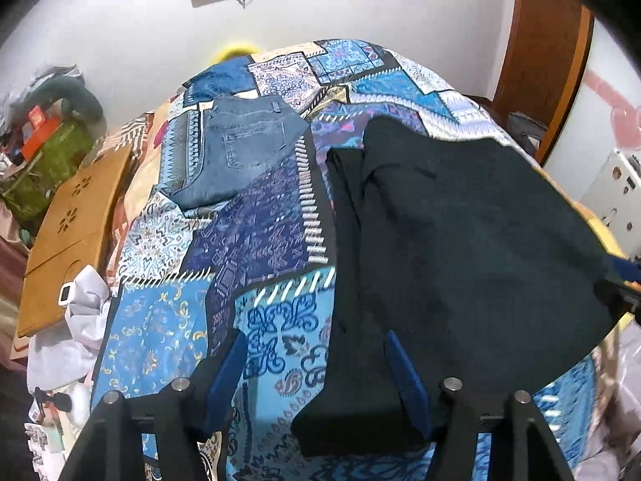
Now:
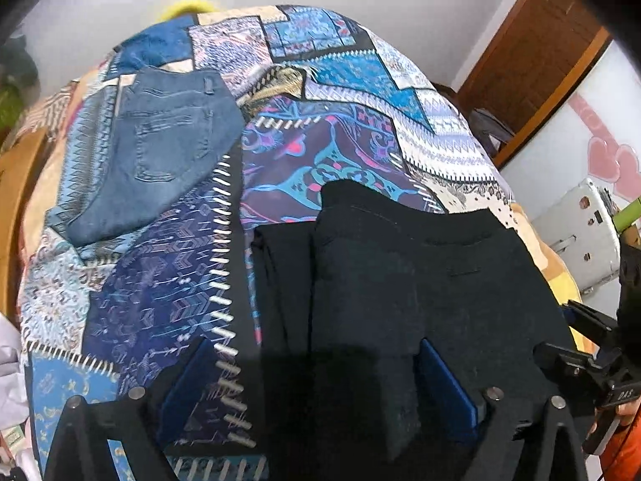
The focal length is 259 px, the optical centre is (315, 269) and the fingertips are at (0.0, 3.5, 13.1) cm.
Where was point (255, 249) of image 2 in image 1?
[329, 164]
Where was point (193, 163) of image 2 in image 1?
[275, 153]
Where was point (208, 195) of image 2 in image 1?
[292, 158]
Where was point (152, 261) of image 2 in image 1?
[251, 199]
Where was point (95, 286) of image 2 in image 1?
[199, 228]
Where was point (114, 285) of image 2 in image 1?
[217, 222]
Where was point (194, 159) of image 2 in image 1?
[275, 150]
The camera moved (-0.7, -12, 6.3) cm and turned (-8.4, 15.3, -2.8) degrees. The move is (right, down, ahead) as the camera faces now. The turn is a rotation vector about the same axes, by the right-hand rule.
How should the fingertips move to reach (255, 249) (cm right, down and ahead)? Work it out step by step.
Same point in image 1: (329, 164)
Lens distortion: too large to triangulate
Depth by eye ≈ 14.2 cm
Right of the camera = (x - centre x) × depth / focal length = (255 - 315) × 14.2 / 259 = -3.3 cm
Down from the camera = (y - centre y) × depth / focal length = (249 - 269) × 14.2 / 259 = -1.1 cm
Offset = (right, down, depth) - fingertips = (-3.3, -1.1, 14.2) - (0.0, 3.5, 13.1) = (-3.3, -4.6, 1.1) cm
If I closed now, would that point be between the fingertips? no
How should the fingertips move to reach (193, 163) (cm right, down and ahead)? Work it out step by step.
Same point in image 1: (275, 153)
Lens distortion: large, but it has little effect on this depth
Corrected for the turn = (275, 153) rotated by (8.4, -15.3, 2.8) degrees = (200, 87)
Disparity in y = 87 - 163 = -76 px
Pixels from centre = 87 - 269 = -182 px
Depth = (focal length × move down - pixels from centre × move ahead) / disparity = (259 × (-12) - (-182) × 6.3) / (-76) = (-3108 - (-1146.6)) / (-76) = -1961.4 / (-76) = 25.8 cm
Right of the camera ≈ -14.1 cm
Down from the camera ≈ -12.2 cm
Offset = (right, down, depth) - fingertips = (-14.1, -12.2, 25.8) - (0.0, 3.5, 13.1) = (-14.1, -15.7, 12.7) cm
If I closed now, would that point be between the fingertips? no
